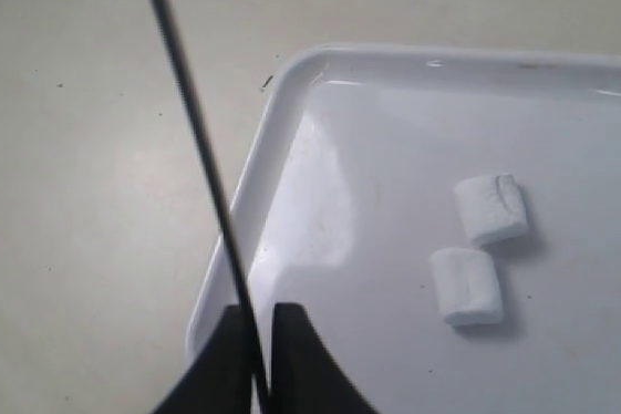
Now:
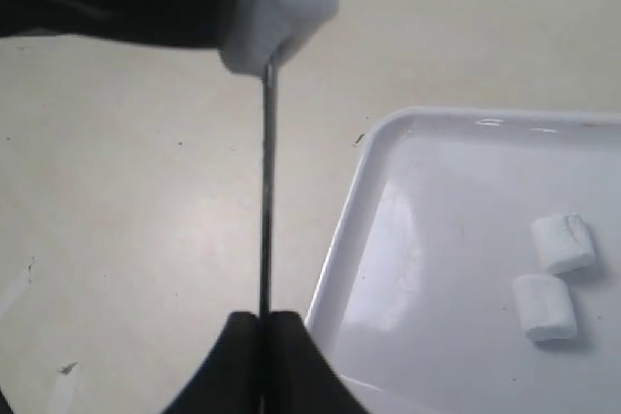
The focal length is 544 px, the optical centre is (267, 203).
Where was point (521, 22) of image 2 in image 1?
out of view
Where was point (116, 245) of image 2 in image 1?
out of view
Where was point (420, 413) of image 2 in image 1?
hidden
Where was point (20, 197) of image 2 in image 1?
out of view
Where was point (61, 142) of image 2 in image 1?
out of view
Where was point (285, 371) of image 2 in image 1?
on the gripper
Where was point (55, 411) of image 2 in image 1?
out of view
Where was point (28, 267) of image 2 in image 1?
out of view
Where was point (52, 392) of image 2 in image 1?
out of view
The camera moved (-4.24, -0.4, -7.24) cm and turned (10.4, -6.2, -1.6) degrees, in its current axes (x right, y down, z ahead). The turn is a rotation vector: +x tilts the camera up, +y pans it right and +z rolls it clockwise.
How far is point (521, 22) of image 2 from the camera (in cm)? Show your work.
Match in image 1: out of view, so can't triangulate
Estimated depth ≈ 36.2 cm
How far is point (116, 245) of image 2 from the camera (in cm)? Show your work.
Match in image 1: out of view, so can't triangulate
Estimated depth ≈ 42.2 cm
